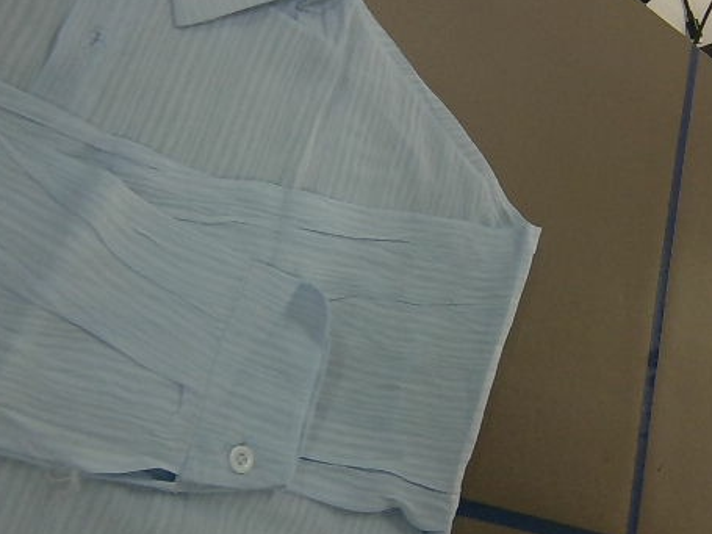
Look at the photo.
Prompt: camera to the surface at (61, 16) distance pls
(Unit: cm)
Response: 33 cm

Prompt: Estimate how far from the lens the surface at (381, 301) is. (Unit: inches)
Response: 16 in

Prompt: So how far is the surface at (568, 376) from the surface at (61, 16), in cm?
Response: 36 cm

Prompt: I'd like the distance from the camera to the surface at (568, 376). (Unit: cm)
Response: 48 cm

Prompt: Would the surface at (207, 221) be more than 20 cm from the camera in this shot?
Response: yes

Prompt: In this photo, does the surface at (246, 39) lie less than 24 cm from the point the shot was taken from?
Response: no

